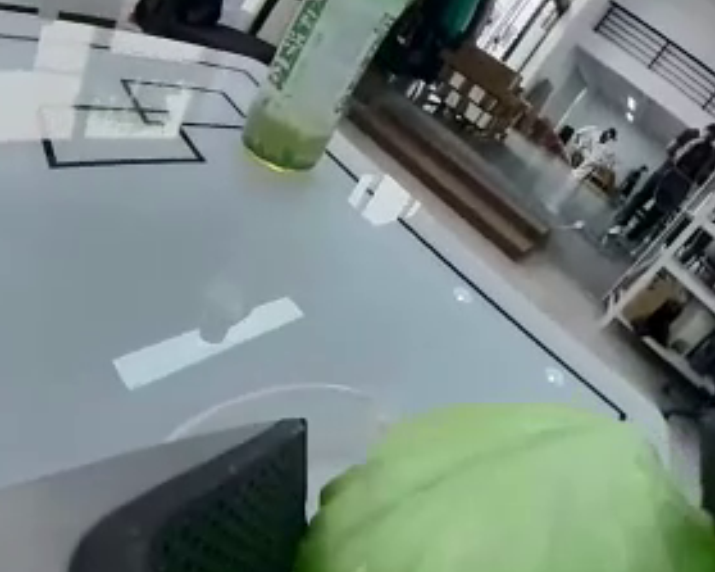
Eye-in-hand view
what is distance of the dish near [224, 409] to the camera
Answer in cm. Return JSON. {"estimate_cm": 12.9}
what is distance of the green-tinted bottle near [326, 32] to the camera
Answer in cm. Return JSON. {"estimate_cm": 21.9}
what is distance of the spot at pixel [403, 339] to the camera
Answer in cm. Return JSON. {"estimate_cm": 19.4}
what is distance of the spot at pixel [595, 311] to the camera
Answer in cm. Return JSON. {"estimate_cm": 236.5}
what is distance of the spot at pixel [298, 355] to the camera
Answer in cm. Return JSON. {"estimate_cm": 16.0}
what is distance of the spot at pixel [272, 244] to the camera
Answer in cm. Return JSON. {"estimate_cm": 20.6}
